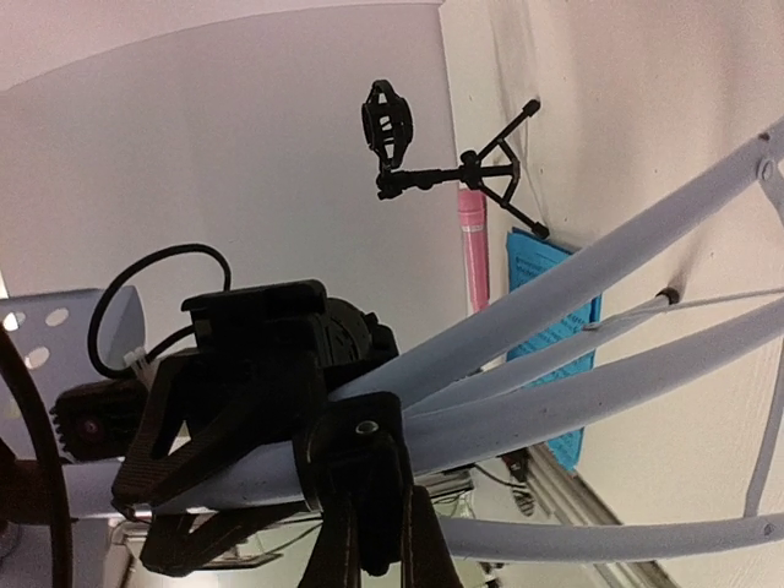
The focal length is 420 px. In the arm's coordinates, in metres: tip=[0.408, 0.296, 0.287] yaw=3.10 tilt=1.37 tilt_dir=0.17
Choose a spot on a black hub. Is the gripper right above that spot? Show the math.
Black hub: pixel (361, 471)
Going straight down, the gripper lands at: (383, 508)
Gap right in the picture ≈ -0.006 m
Gap up in the picture ≈ 0.010 m
Picture right, in the arm's axes = (cos(yaw), sin(yaw)) = (cos(3.10), sin(3.10)) = (-0.999, 0.042)
Picture up, in the arm's axes = (-sin(yaw), cos(yaw)) = (-0.042, -0.999)
Move = gap right × picture right + gap up × picture up = -0.006 × (-0.999, 0.042) + 0.010 × (-0.042, -0.999) = (0.006, -0.010) m
Goal = tip + move = (0.408, 0.296) + (0.006, -0.010) = (0.414, 0.286) m
Distance to move = √(0.006² + (-0.010)²) = 0.012 m
Lined up (within 0.02 m)? 0.012 < 0.02, so yes
